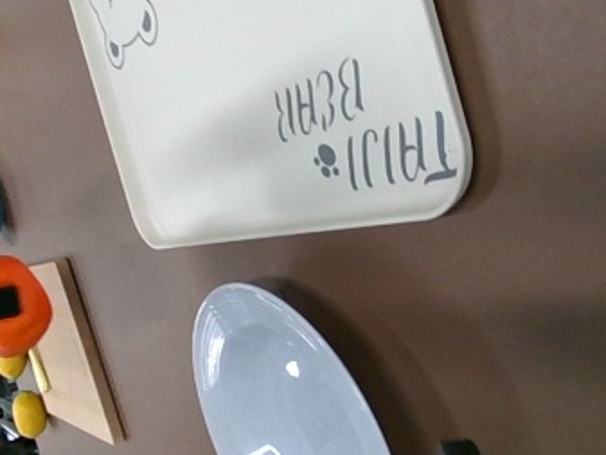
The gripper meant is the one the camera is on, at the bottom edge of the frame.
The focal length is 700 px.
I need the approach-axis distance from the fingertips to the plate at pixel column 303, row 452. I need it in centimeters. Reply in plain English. Still 30.5 centimetres.
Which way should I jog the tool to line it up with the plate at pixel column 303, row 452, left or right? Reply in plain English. Hmm, right.
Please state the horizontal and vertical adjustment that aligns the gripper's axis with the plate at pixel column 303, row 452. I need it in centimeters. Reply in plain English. Go 2.9 centimetres to the right and 15.3 centimetres down.
